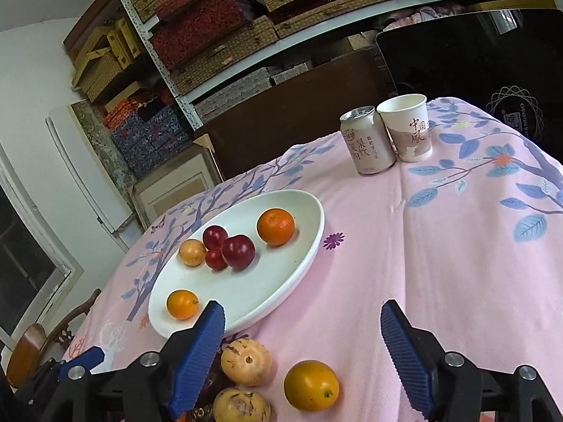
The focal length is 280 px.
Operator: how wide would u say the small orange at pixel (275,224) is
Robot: approx. 4.4 centimetres
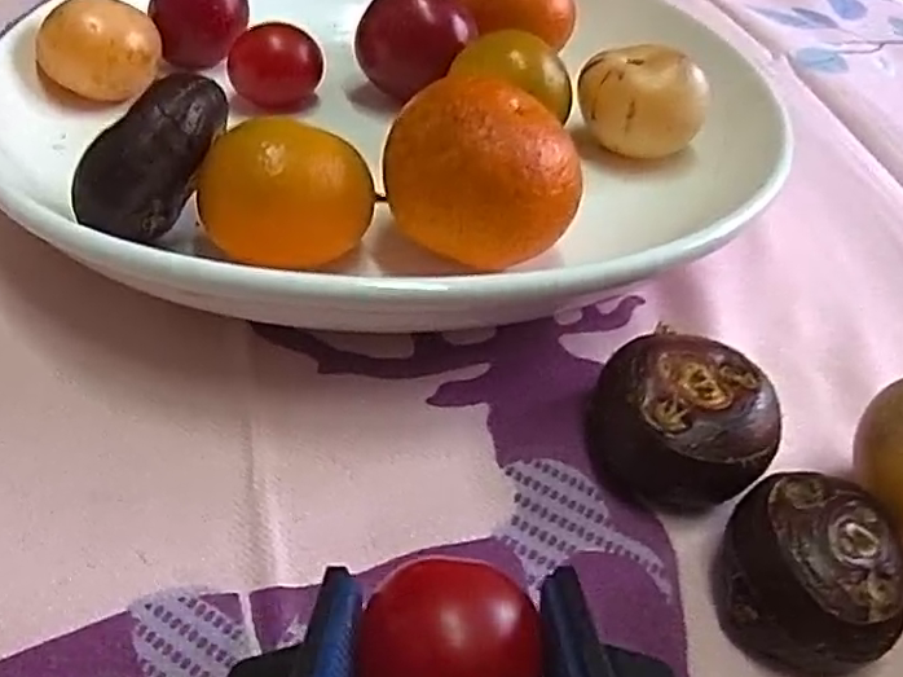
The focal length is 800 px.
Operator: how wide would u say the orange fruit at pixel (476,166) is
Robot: approx. 4.5 centimetres
